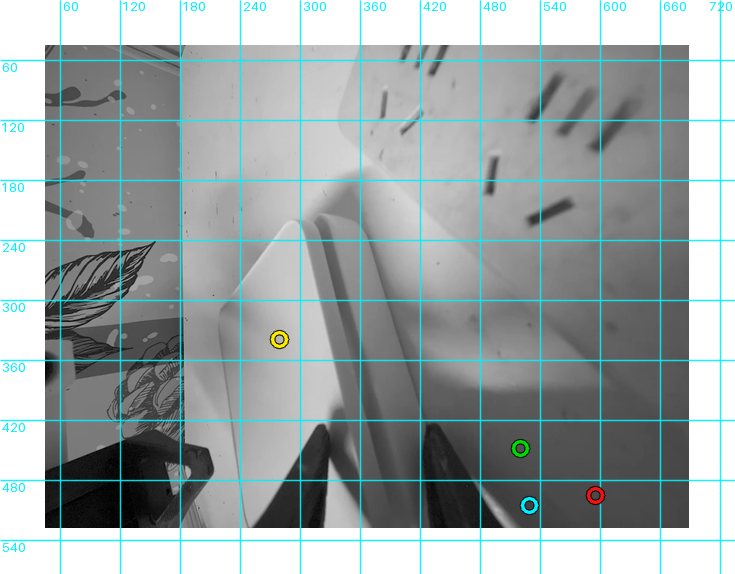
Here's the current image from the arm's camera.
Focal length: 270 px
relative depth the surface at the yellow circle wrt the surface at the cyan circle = 4 cm
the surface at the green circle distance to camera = 8 cm
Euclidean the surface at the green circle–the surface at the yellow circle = 9 cm
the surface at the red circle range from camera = 6 cm
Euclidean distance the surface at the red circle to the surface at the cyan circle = 2 cm
